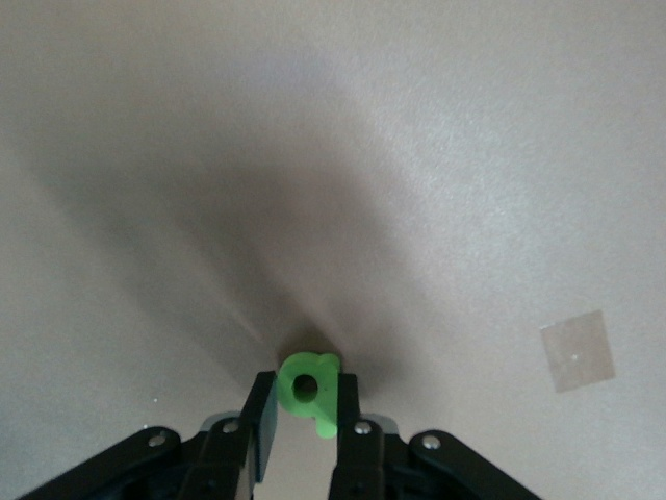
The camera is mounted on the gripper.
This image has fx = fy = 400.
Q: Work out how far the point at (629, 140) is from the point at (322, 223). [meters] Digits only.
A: 0.115
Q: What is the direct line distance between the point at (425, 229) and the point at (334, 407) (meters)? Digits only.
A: 0.076
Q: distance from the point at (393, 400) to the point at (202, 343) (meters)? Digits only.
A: 0.082
